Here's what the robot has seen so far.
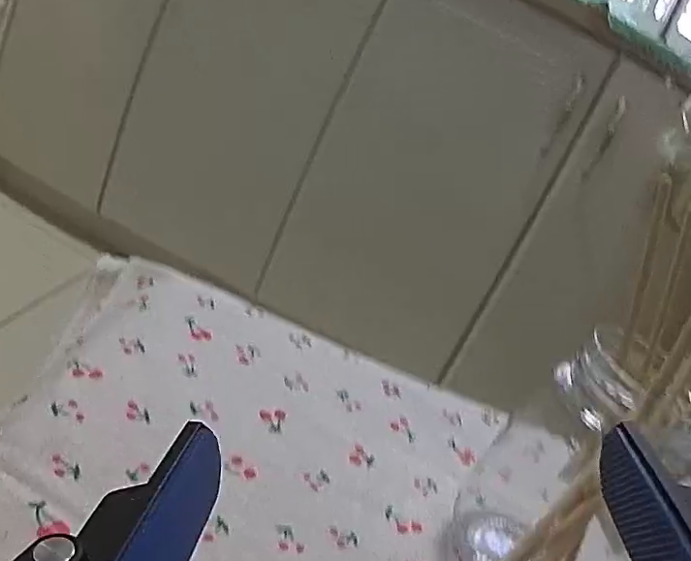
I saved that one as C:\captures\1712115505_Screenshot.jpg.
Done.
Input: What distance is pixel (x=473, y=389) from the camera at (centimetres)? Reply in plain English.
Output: From where the picture was taken, pixel (x=473, y=389) is about 108.0 centimetres away.
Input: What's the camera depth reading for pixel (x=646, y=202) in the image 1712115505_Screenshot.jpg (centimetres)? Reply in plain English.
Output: The camera is separated from pixel (x=646, y=202) in the image 1712115505_Screenshot.jpg by 87.2 centimetres.
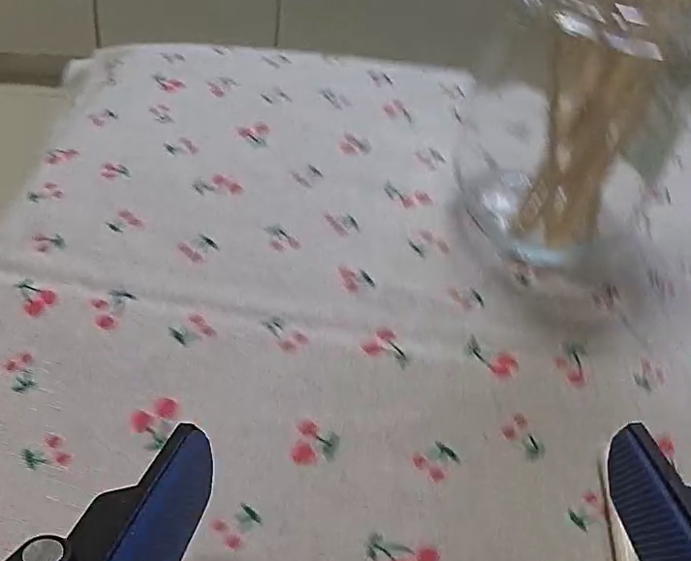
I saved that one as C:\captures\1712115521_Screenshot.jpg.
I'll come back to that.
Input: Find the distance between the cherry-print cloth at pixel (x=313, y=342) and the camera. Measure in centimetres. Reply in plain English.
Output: The distance between the lens and the cherry-print cloth at pixel (x=313, y=342) is 19.6 centimetres.
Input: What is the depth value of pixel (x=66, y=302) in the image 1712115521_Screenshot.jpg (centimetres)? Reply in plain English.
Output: The camera sees pixel (x=66, y=302) in the image 1712115521_Screenshot.jpg at a depth of 19.4 centimetres.
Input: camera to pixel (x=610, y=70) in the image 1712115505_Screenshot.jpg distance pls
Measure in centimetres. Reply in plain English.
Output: Relative to the camera, pixel (x=610, y=70) in the image 1712115505_Screenshot.jpg sits at a depth of 83.4 centimetres.
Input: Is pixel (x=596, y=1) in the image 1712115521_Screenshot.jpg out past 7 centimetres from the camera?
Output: yes
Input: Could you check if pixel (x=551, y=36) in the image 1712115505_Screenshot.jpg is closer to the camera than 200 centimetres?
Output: yes
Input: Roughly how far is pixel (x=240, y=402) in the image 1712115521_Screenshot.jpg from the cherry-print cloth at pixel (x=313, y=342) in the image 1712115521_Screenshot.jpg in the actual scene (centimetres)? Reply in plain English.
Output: From pixel (x=240, y=402) in the image 1712115521_Screenshot.jpg to the cherry-print cloth at pixel (x=313, y=342) in the image 1712115521_Screenshot.jpg it is 3.3 centimetres.
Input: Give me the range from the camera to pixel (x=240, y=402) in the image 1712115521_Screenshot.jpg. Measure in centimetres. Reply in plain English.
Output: Pixel (x=240, y=402) in the image 1712115521_Screenshot.jpg has a depth from the camera of 17.7 centimetres.
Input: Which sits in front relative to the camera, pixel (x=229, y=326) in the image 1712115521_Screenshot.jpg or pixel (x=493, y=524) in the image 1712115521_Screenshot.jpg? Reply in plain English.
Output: Between pixel (x=229, y=326) in the image 1712115521_Screenshot.jpg and pixel (x=493, y=524) in the image 1712115521_Screenshot.jpg, the one that comes first in depth is pixel (x=493, y=524) in the image 1712115521_Screenshot.jpg.
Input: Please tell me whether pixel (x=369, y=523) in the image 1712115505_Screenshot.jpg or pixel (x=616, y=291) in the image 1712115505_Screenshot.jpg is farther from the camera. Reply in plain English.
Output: Between pixel (x=369, y=523) in the image 1712115505_Screenshot.jpg and pixel (x=616, y=291) in the image 1712115505_Screenshot.jpg, the one lying at greater depth is pixel (x=616, y=291) in the image 1712115505_Screenshot.jpg.
